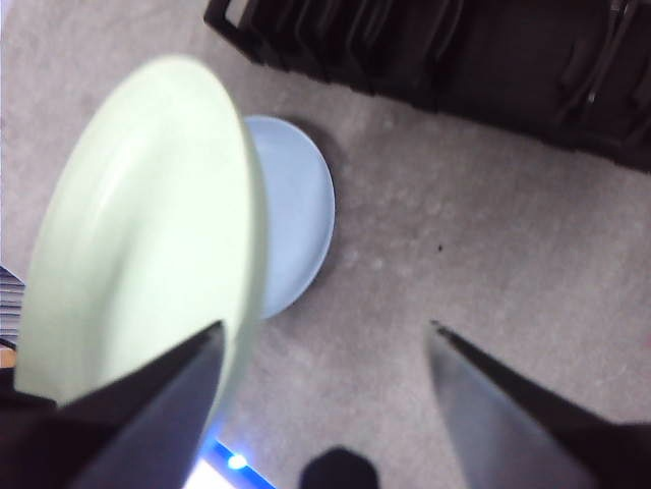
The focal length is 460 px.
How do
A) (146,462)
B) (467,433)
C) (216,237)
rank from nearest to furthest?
(146,462) → (467,433) → (216,237)

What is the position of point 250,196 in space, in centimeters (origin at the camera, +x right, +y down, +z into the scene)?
(-3.6, -2.0, 19.8)

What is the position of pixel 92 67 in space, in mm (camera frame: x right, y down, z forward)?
(-318, -231, 607)

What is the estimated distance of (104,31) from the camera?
0.606 metres

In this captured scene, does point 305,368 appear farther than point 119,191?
Yes

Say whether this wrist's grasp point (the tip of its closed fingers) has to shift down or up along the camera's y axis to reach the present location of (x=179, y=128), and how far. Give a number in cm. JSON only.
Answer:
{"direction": "up", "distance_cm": 9.0}

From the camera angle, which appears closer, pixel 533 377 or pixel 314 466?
pixel 533 377

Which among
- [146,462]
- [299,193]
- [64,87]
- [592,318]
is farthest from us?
[64,87]

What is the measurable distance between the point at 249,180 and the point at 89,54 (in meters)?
0.551

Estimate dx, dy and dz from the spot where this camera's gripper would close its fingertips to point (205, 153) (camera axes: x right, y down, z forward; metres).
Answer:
(-0.066, -0.072, 0.103)

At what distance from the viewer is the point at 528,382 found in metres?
0.099

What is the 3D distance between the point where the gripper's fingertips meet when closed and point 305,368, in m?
0.303

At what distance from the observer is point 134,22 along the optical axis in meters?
0.582

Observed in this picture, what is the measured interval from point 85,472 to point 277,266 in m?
0.382

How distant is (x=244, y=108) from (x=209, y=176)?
11.25 inches

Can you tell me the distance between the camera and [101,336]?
275 millimetres

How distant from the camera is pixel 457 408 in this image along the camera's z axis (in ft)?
0.365

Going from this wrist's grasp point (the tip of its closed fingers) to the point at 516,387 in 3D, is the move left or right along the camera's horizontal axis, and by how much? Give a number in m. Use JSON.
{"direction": "right", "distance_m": 0.038}

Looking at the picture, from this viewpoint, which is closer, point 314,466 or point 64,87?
point 314,466

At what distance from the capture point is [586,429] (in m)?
0.072

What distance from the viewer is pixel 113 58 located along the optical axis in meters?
0.591

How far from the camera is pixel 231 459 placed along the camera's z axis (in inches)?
17.37

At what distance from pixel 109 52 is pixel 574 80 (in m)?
0.548

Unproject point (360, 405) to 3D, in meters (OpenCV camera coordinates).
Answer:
(0.023, 0.140, 0.395)

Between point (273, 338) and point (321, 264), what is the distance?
0.285 feet

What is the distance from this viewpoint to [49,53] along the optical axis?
652mm
